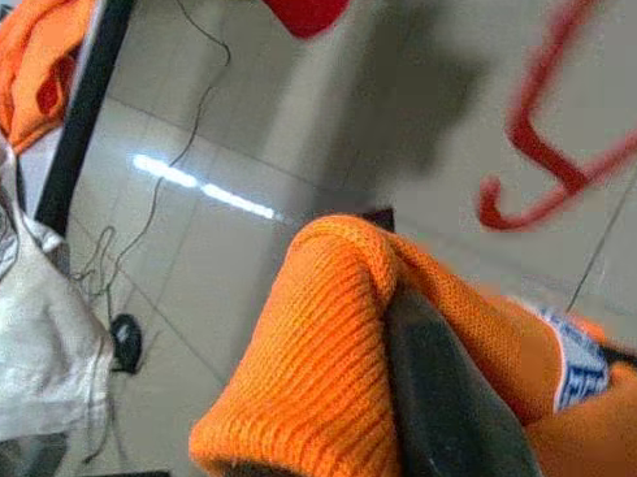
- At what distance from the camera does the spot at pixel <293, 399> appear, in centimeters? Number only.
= 6.0
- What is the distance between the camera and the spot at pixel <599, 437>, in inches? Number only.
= 3.9
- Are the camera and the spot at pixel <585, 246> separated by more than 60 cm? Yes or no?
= Yes.
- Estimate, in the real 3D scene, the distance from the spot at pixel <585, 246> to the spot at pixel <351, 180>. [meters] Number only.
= 0.542
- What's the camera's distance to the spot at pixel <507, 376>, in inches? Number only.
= 3.8
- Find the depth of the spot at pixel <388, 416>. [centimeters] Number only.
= 6.0
